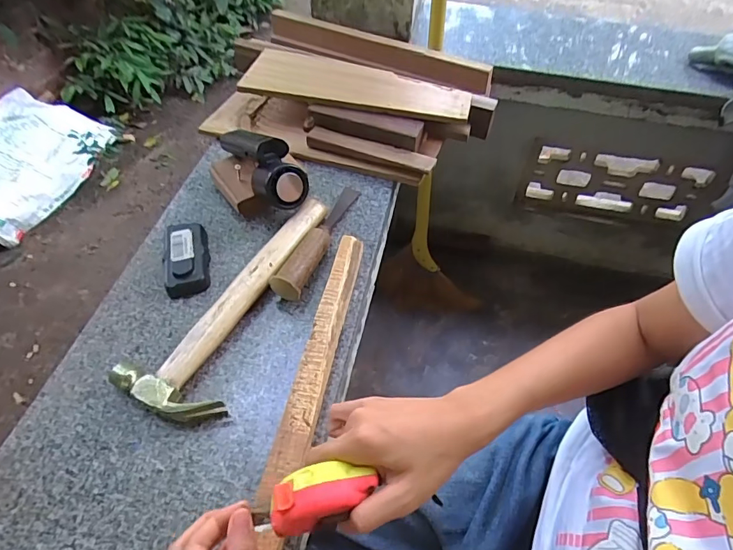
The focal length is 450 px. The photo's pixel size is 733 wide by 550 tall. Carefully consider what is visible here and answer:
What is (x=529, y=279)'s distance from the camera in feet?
4.390

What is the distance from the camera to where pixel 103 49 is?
2.254 m

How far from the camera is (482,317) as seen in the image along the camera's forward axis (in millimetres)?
1243

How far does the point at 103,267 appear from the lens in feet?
6.077

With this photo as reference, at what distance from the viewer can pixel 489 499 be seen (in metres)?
0.438

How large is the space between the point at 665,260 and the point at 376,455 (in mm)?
1337

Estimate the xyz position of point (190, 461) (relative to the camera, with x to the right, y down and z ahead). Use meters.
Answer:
(-0.167, 0.178, 0.437)

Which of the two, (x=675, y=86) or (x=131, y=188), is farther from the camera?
(x=131, y=188)

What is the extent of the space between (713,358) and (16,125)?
8.782 feet

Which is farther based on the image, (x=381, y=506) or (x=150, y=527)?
(x=150, y=527)

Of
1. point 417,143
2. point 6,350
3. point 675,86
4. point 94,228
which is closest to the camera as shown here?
point 417,143

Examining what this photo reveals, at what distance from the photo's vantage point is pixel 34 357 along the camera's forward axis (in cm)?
160.0

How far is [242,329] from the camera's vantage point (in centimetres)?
52.5

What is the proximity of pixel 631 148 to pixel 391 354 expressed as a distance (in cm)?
80.9

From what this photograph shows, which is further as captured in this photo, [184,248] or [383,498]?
[184,248]

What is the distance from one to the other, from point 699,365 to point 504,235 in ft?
3.641

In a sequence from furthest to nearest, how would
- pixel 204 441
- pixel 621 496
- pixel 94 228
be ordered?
pixel 94 228
pixel 204 441
pixel 621 496

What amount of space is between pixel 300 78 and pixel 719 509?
0.719 meters

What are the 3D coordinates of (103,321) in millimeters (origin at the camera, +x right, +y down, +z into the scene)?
(-302, 53, 531)

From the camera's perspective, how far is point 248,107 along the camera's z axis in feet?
2.549

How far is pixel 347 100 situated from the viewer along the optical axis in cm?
69.1

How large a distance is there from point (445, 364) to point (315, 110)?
740 mm

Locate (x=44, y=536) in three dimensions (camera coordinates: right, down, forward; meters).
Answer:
(-0.278, 0.226, 0.401)
